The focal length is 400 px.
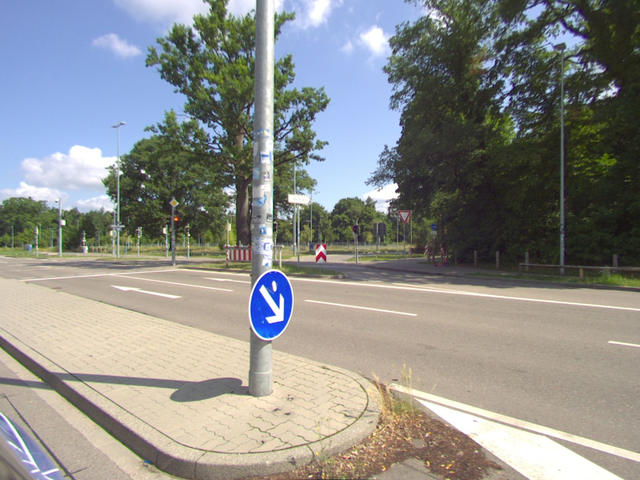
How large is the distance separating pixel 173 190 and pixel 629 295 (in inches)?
2632

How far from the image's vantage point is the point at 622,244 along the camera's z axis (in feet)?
57.7

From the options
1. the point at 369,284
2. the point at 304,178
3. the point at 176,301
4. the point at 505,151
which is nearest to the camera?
the point at 176,301

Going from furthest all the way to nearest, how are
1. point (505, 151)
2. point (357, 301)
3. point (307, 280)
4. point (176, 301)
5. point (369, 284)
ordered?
point (505, 151) > point (307, 280) > point (369, 284) > point (176, 301) > point (357, 301)

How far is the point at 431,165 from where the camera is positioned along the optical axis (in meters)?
22.0

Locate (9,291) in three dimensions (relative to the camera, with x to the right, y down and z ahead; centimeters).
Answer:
(-962, 153, 1271)

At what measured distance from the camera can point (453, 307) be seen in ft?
27.9

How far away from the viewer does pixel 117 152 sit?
124 ft

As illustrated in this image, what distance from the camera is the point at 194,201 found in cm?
6655

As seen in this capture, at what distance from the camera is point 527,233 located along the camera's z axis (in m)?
21.1

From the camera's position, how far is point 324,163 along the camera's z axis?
99.1ft

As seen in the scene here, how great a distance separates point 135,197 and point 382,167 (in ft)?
170

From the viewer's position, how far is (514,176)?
21.3 metres

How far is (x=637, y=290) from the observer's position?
11.6 m

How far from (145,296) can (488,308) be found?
9.16 meters

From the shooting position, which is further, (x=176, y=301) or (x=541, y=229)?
(x=541, y=229)

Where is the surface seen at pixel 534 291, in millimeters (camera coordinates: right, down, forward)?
(6400, 1501, 11693)

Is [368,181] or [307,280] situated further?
[368,181]

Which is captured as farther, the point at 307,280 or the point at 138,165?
the point at 138,165

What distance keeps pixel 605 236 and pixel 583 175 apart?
3294mm

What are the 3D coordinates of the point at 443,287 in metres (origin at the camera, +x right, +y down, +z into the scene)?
(3.93, 1.48, 12.63)

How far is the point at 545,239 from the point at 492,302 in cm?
1380

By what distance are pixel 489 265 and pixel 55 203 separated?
139ft
